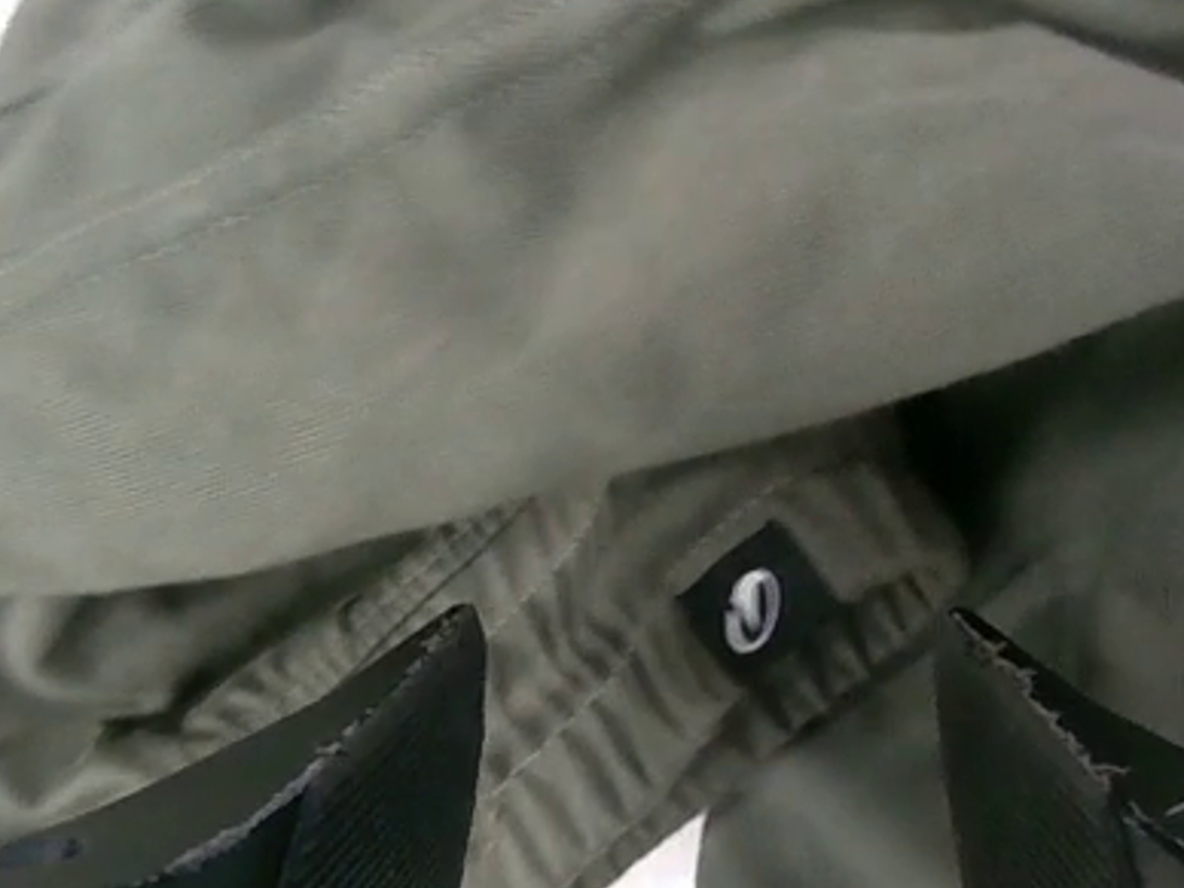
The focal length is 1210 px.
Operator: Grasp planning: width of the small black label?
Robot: 17 millimeters
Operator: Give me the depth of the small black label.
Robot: 152 millimeters
